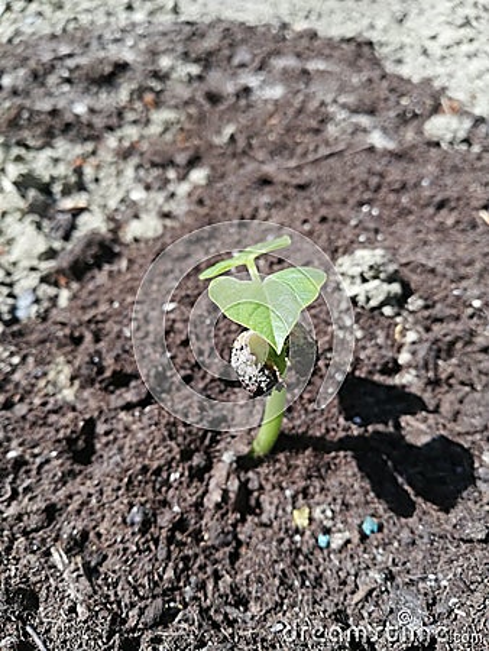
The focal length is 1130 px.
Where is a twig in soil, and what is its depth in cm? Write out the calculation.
Location: (311, 158)
Opposite edges: (253, 159), (371, 146)
Size in the image = sqrt((371 - 253)**2 + (159 - 146)**2) = 119 px
Actual size ~ 8.0 cm
Depth = focal length * actual size / size in the image = 1130 * 8.0 / 119 = 76.0 cm
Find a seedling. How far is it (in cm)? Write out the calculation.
Location: (262, 326)
Opposite edges: (262, 242), (268, 450)
Size in the image = sqrt((268 - 262)**2 + (450 - 242)**2) = 208 px
Actual size ~ 9.5 cm
Depth = focal length * actual size / size in the image = 1130 * 9.5 / 208 = 51.6 cm
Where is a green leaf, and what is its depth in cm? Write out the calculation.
Location: (268, 301)
Opposite edges: (219, 307), (319, 292)
Size in the image = sqrt((319 - 219)**2 + (307 - 292)**2) = 101 px
Actual size ~ 4.5 cm
Depth = focal length * actual size / size in the image = 1130 * 4.5 / 101 = 50.3 cm
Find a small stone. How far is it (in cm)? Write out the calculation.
Location: (447, 129)
Opposite edges: (423, 130), (472, 125)
Size in the image = sqrt((472 - 423)**2 + (130 - 125)**2) = 49 px
Actual size ~ 3.4 cm
Depth = focal length * actual size / size in the image = 1130 * 3.4 / 49 = 78.4 cm
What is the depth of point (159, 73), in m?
0.823
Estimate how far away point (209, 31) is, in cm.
84.7
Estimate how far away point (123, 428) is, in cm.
63.6
